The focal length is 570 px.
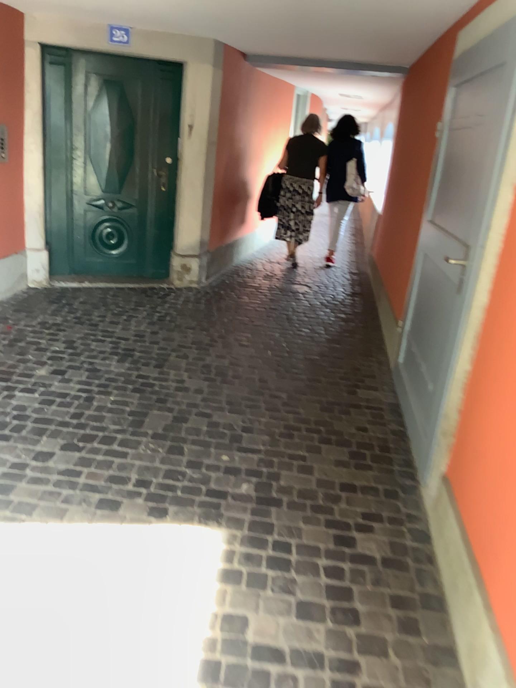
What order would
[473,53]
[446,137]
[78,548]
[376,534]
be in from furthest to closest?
1. [446,137]
2. [473,53]
3. [376,534]
4. [78,548]

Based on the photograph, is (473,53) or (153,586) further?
(473,53)

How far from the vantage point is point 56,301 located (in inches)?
181

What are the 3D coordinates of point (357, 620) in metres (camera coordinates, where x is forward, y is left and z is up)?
(1.85, -0.33, -0.92)

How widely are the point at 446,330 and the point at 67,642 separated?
1.90 meters

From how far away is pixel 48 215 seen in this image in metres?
4.93

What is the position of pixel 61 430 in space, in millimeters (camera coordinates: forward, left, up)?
(2758, 946, -454)

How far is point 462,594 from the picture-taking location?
1938mm

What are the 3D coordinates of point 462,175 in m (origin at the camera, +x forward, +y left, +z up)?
(2.64, -0.95, 0.75)

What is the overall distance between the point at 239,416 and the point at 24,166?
9.19 ft

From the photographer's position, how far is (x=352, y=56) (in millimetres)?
4594

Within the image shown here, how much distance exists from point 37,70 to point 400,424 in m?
3.79

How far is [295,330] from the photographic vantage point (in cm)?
439

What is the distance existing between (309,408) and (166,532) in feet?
4.31

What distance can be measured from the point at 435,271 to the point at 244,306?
2.15 meters

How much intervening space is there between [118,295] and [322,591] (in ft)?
11.4

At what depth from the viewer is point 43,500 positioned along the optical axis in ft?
7.36

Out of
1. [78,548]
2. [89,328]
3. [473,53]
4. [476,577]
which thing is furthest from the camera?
[89,328]

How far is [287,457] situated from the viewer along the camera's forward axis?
274 centimetres

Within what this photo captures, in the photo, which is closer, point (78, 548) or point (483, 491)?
point (483, 491)

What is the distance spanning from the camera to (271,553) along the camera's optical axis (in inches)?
82.5

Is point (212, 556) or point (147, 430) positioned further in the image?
point (147, 430)

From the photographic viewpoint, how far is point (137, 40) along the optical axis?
463 centimetres
